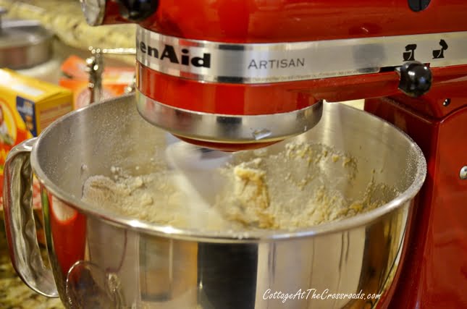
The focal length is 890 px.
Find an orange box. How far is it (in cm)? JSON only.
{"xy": [82, 80], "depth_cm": 97.4}
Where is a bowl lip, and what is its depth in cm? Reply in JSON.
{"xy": [230, 236], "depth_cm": 51.4}
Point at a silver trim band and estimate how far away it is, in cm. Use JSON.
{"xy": [227, 122], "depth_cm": 54.1}
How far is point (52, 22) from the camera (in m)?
1.345
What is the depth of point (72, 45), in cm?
130.8
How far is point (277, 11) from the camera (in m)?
0.518
